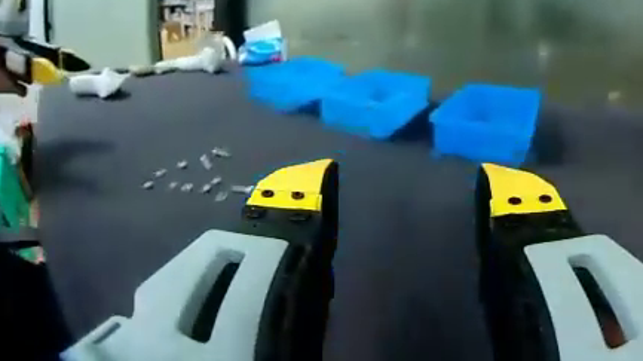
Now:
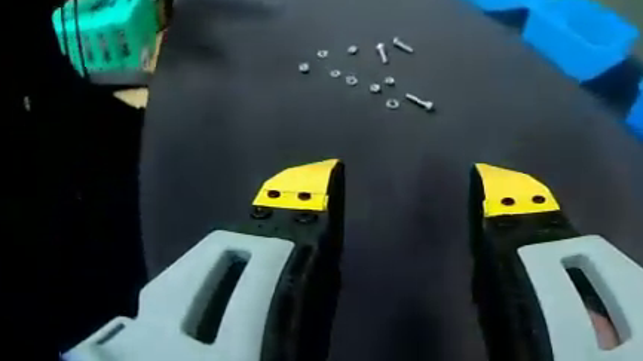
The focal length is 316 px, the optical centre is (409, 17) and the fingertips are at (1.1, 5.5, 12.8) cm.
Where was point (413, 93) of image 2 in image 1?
[237, 185]
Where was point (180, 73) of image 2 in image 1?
[58, 204]
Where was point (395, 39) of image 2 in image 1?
[214, 149]
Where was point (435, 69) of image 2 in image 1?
[254, 162]
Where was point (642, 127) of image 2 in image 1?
[451, 148]
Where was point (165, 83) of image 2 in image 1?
[51, 217]
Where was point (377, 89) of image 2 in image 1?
[208, 189]
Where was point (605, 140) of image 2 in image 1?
[418, 172]
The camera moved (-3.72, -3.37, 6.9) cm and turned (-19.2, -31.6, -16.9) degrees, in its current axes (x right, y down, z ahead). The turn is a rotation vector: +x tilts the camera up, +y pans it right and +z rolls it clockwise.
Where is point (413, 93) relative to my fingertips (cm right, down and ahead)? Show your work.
Match in image 1: (237, 185)
Lens distortion: too large to triangulate
Depth ≈ 27.2 cm
Right of the camera ≈ 0.4 cm
Down from the camera ≈ 6.7 cm
From the fingertips = (right, down, depth) - fingertips = (0.4, 6.7, 27.2) - (1.1, 5.5, 12.8) = (-0.7, 1.2, 14.4) cm
Between the fingers? no
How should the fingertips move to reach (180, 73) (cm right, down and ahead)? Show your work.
Match in image 1: (58, 204)
Lens distortion: too large to triangulate
Depth ≈ 22.5 cm
Right of the camera ≈ -20.5 cm
Down from the camera ≈ 5.0 cm
From the fingertips = (right, down, depth) - fingertips = (-20.5, 5.0, 22.5) - (1.1, 5.5, 12.8) = (-21.6, -0.5, 9.7) cm
Between the fingers? no
